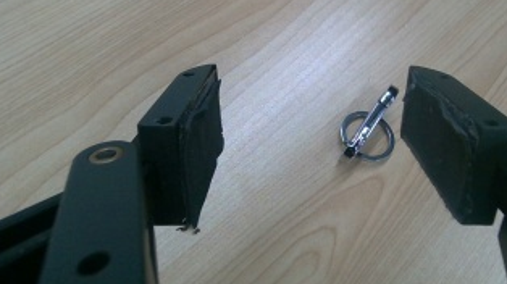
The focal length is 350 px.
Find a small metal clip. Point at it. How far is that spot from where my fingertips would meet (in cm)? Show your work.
Where the fingertips would meet: pixel (306, 81), depth ≈ 10.8 cm
Small metal clip: pixel (372, 116), depth ≈ 18.4 cm
Forward = object depth − fingertip depth = 18.4 − 10.8 = 7.6 cm
Right of the fingertips ≈ 3.8 cm
Down from the fingertips ≈ 1.5 cm
Distance = √(forward² + right² + down²) = √(7.6² + 3.8² + 1.5²) = 8.6 cm
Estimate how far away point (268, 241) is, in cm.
16.8
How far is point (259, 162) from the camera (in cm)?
18.5
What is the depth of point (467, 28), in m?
0.238
